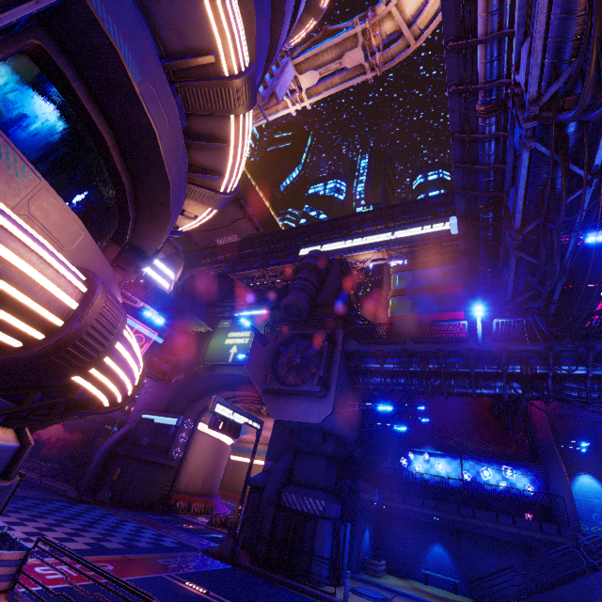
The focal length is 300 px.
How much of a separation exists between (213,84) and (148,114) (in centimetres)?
155

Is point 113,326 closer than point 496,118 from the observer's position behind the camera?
Yes

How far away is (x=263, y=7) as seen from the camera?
6785 mm

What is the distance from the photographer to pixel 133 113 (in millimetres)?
3727

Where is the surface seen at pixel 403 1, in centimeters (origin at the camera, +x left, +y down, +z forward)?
(-501, -1458, 1465)

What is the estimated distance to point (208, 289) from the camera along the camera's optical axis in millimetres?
39219

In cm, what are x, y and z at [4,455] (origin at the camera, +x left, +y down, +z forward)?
(317, 165, 322)

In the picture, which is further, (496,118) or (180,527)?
(180,527)

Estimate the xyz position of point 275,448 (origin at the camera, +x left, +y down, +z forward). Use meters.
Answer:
(1.97, 11.22, 22.94)

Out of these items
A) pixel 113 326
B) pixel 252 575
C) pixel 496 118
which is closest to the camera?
pixel 113 326

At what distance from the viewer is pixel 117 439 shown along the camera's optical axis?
29312mm

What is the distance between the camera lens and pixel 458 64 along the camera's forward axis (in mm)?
11727

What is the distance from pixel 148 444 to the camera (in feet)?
93.7

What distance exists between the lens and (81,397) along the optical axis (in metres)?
3.51

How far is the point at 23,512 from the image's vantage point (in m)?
16.5

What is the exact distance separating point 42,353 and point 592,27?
11.4m

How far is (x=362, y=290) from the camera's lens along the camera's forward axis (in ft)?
207

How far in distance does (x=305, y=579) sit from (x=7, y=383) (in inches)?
733

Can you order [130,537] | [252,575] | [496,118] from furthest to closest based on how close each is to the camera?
1. [130,537]
2. [252,575]
3. [496,118]

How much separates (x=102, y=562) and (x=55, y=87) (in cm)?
1619

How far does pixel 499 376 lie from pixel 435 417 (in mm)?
19029

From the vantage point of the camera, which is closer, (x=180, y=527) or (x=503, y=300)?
(x=503, y=300)

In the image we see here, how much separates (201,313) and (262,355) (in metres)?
17.3
